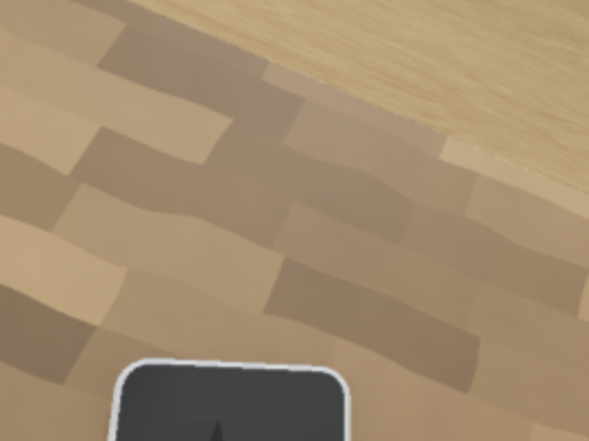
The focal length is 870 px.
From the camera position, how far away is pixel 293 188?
0.319m

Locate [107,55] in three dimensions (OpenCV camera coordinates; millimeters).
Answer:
(-66, -60, 335)

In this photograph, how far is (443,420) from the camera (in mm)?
285

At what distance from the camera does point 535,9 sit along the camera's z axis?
5.319 ft

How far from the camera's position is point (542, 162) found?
4.784 ft

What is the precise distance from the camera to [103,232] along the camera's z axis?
302 millimetres

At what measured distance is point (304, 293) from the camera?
0.300 m

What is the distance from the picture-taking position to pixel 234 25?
1.503 m

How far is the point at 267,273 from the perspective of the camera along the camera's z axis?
302mm

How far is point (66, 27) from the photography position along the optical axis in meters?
0.338
